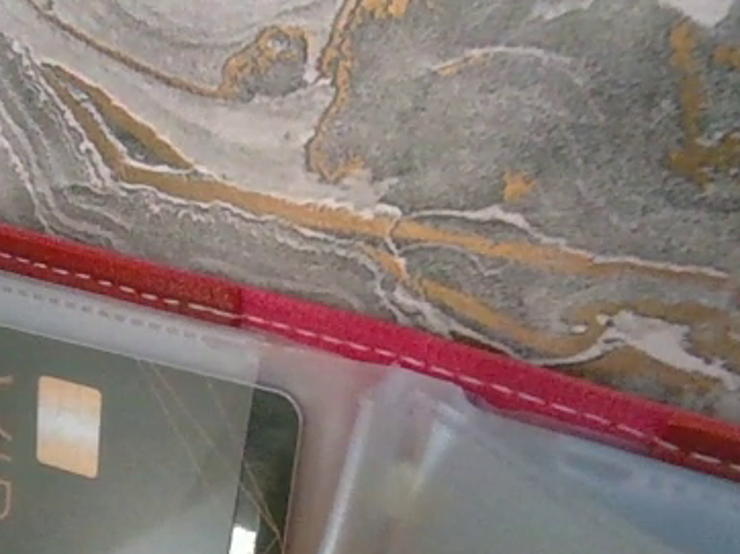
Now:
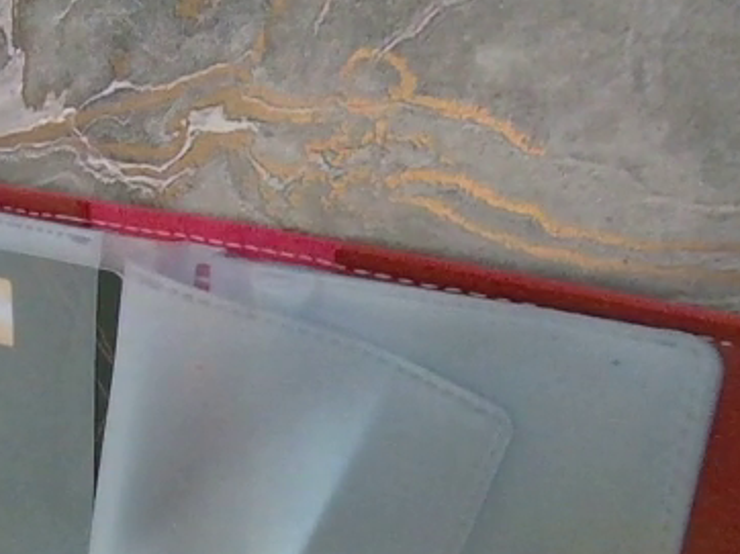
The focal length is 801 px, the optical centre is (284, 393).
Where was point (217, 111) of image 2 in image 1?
[673, 331]
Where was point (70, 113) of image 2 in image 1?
[389, 214]
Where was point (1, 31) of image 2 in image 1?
[300, 37]
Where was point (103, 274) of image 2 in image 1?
moved
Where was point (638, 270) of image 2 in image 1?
out of view
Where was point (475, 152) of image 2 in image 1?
out of view
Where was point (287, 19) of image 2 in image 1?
out of view
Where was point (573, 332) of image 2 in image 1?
out of view
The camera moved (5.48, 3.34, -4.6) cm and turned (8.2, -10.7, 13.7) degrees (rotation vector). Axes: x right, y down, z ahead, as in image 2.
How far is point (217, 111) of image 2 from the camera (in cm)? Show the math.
In image 1: (673, 331)
Lens distortion: small
With the camera's turn undone = (673, 331) rotated by (-8.2, 10.7, -13.7) degrees = (857, 325)
Disparity in x = 857 - 217 = 640 px
Pixels from centre = 857 - 284 = 573 px
Depth = (focal length * move right - pixels from centre * move ahead) / disparity = (801 * 5.48 - 573 * (-4.6)) / 640 = (4389.48 - (-2635.8)) / 640 = 7025.28 / 640 = 11.0 cm
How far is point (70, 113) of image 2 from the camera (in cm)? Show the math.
In image 1: (389, 214)
Lens distortion: small
With the camera's turn undone = (389, 214) rotated by (-8.2, 10.7, -13.7) degrees = (508, 288)
Disparity in x = 508 - 70 = 438 px
Pixels from centre = 508 - 284 = 224 px
Depth = (focal length * move right - pixels from centre * move ahead) / disparity = (801 * 5.48 - 224 * (-4.6)) / 438 = (4389.48 - (-1030.4)) / 438 = 5419.88 / 438 = 12.4 cm
